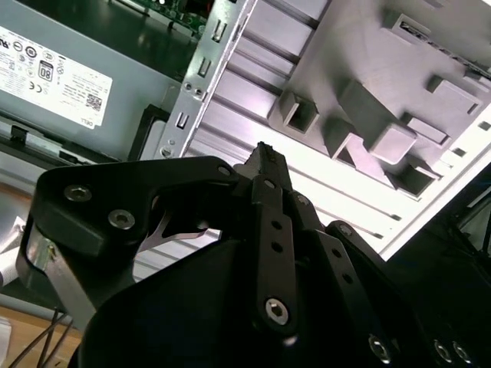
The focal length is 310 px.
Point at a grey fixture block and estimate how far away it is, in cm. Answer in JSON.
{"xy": [387, 139], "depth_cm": 22.5}
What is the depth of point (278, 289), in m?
0.072
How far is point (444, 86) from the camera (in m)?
0.323
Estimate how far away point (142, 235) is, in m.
0.076
